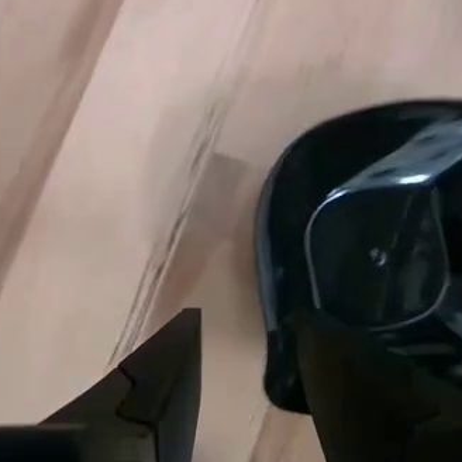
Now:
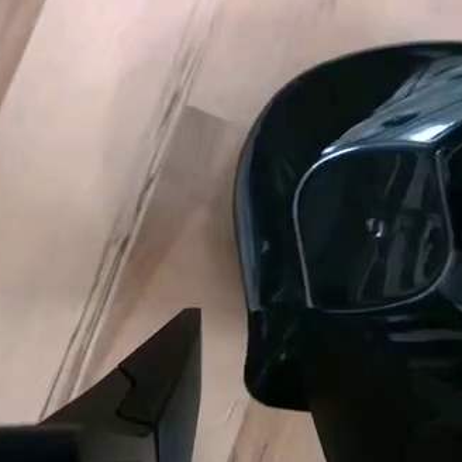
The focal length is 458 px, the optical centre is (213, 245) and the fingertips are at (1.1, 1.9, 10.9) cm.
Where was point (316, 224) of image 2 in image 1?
[326, 254]
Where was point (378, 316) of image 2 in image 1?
[378, 333]
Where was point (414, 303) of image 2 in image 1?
[417, 321]
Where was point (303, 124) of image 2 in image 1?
[312, 171]
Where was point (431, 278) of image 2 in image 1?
[430, 300]
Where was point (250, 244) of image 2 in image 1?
[268, 271]
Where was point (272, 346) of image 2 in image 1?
[287, 360]
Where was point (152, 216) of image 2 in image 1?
[184, 245]
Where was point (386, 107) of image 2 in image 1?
[383, 158]
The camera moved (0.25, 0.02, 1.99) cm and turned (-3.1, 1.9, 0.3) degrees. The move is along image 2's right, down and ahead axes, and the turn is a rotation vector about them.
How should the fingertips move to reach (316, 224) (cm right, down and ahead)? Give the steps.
Same point in image 1: (326, 254)
Lens distortion: small
Corrected for the turn = (326, 254) rotated by (3.1, -1.9, -0.3) degrees = (310, 229)
Parallax in x = 310 − 316 = -6 px, too small to triangulate
Depth ≈ 10.6 cm
Right of the camera = (x − centre x) × depth ÷ focal length = (316 − 213) × 10.6 ÷ 458 = 2.4 cm
Down from the camera = (y − centre y) × depth ÷ focal length = (224 − 245) × 10.6 ÷ 458 = -0.5 cm
From the fingertips = (right, down, depth) − fingertips = (2.4, -0.5, 10.6) − (1.1, 1.9, 10.9) = (1.3, -2.4, -0.3) cm
Would closing now pinch that exact spot? no
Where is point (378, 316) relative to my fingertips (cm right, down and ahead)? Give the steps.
Same point in image 1: (378, 333)
Lens distortion: small
Corrected for the turn = (378, 333) rotated by (3.1, -1.9, -0.3) degrees = (360, 306)
Parallax in x = 360 − 378 = -18 px
Pixels from centre = 360 − 213 = 147 px
Depth = (focal length × move right − pixels from centre × move ahead) ÷ parallax = (458 × 0.25 − 147 × 1.99) ÷ (-18) = (114.5 − 292.53) ÷ (-18) = -178.03 ÷ (-18) = 9.9 cm
Right of the camera = (x − centre x) × depth ÷ focal length = (378 − 213) × 9.9 ÷ 458 = 3.6 cm
Down from the camera = (y − centre y) × depth ÷ focal length = (316 − 245) × 9.9 ÷ 458 = 1.5 cm
From the fingertips = (right, down, depth) − fingertips = (3.6, 1.5, 9.9) − (1.1, 1.9, 10.9) = (2.5, -0.4, -1.0) cm
Would closing now pinch that exact spot? maybe
